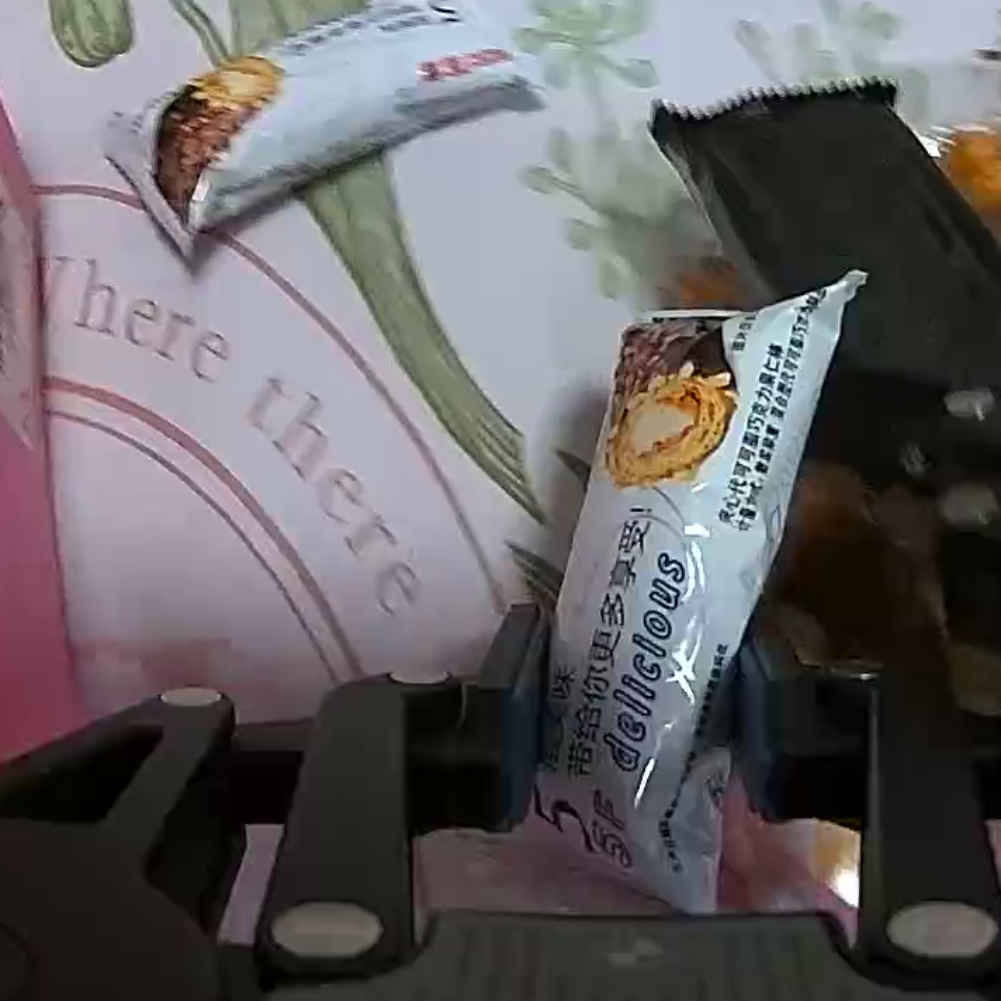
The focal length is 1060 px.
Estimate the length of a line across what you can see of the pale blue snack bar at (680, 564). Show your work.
Actual size ~ 7.8 cm
Opposite edges: (610, 866), (740, 313)
Size in the image = sqrt((740 - 610)**2 + (866 - 313)**2) = 568 px
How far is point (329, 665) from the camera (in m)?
0.203
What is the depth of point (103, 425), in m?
0.208
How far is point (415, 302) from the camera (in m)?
0.235
